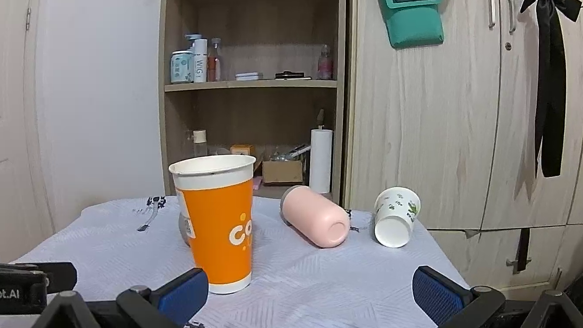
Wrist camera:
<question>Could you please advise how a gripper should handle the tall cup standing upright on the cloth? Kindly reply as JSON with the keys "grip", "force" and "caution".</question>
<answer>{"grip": "close the jaws around the sides of the cup", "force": "gentle", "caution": "avoid squeezing hard, as the cup may crumple, and keep it upright in case it holds something"}</answer>
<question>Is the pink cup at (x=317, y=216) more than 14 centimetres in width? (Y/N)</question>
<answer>N</answer>
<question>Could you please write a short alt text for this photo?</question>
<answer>A robot gripper faces a cloth-covered surface holding several cups and containers, with shelves and cabinets behind.</answer>
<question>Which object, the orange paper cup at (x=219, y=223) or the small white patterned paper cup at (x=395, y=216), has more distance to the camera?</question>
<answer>the small white patterned paper cup</answer>
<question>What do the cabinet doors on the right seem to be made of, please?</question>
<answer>Light wood or wood-effect board</answer>
